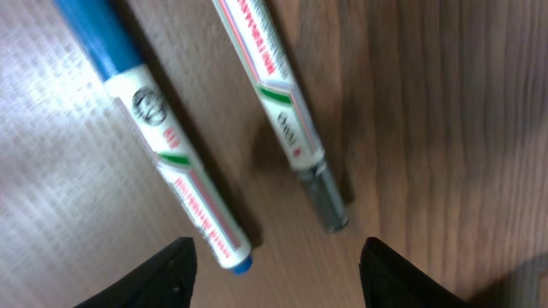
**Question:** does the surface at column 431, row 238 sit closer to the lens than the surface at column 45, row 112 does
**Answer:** nope

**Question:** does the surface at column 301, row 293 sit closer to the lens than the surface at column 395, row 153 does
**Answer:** nope

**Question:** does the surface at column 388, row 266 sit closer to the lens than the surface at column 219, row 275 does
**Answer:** yep

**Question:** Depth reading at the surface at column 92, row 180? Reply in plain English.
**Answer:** The distance between the lens and the surface at column 92, row 180 is 12.0 cm.

